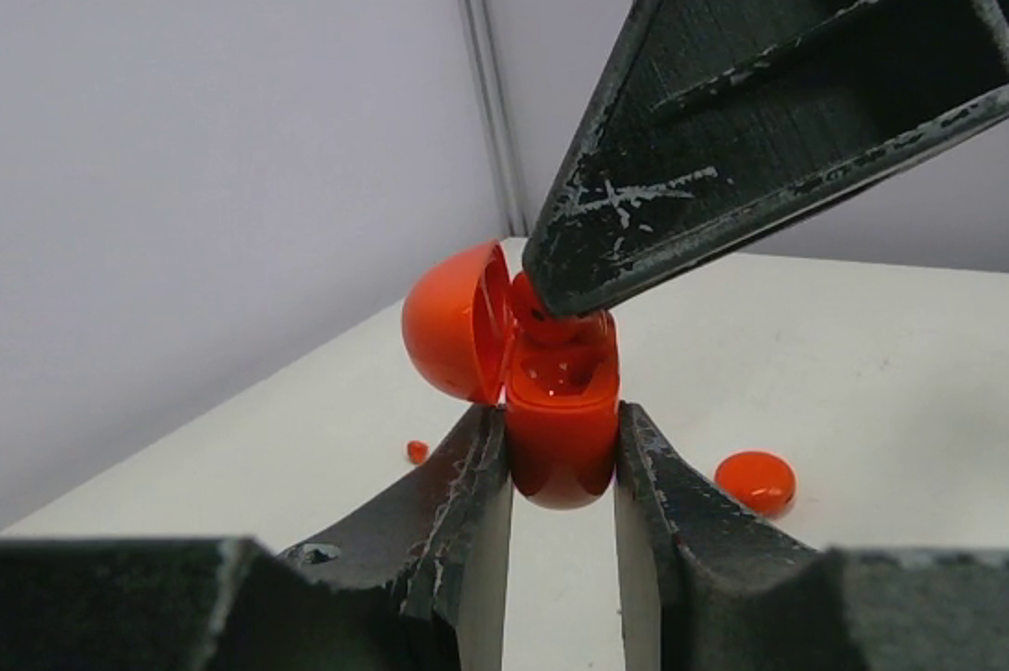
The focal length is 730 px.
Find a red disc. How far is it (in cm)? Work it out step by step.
Pixel: (757, 478)
Endpoints: (726, 457), (789, 499)
Span in the image = √((789 - 726)² + (499 - 457)²) = 76 px
Real span ≈ 4.6 cm
Depth = focal length × real span / span in the image = 730 × 4.6 / 76 = 44.2 cm
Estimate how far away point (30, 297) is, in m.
0.567
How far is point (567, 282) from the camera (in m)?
0.118
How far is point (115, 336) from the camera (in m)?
0.622
